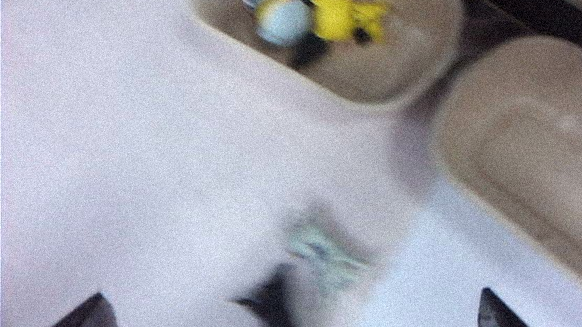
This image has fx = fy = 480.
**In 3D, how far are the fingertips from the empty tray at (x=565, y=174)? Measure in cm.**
24.9 centimetres

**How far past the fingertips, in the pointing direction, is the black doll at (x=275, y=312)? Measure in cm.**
11.2 centimetres

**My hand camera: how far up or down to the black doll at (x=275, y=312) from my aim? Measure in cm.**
down: 16.4 centimetres

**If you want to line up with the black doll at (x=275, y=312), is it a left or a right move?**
left

